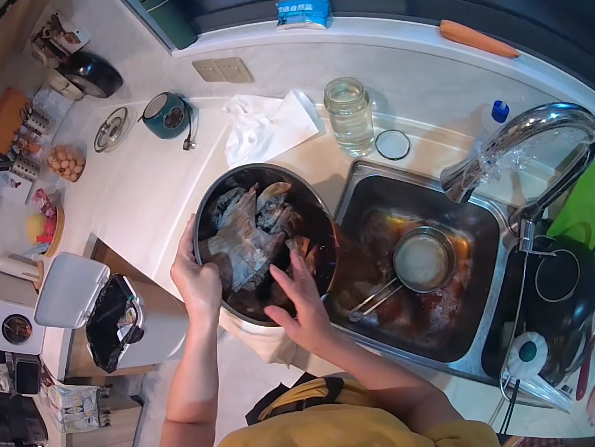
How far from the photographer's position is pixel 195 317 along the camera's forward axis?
11.73 inches

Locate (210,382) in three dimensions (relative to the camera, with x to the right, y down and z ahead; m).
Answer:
(-0.119, 0.227, 0.321)

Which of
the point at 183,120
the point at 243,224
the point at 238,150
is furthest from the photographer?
the point at 183,120

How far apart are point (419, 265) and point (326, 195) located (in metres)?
0.38

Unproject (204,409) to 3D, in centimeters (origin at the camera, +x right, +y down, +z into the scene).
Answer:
(-12.8, 27.1, 30.5)

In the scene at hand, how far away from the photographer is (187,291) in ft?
0.98

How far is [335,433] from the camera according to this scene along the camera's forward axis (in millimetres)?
232

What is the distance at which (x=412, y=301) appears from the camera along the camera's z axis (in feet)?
2.21

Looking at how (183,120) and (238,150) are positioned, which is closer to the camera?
(238,150)

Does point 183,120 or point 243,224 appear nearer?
point 243,224

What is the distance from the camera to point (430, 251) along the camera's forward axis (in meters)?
0.75

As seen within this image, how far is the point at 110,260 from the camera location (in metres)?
0.96

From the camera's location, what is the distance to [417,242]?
2.479 ft

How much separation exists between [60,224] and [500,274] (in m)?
1.75

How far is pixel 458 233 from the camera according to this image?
690 mm

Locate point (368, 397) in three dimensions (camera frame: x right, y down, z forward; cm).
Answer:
(11.6, 26.9, 34.6)

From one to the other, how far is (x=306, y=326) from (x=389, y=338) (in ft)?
1.32

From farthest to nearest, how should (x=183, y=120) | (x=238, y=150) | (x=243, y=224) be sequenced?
(x=183, y=120) → (x=238, y=150) → (x=243, y=224)

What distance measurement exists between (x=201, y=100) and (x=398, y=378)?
3.142 feet

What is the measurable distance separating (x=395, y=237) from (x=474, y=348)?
39.4 centimetres

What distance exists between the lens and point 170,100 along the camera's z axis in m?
0.76

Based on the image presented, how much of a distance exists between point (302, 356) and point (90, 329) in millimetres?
1006
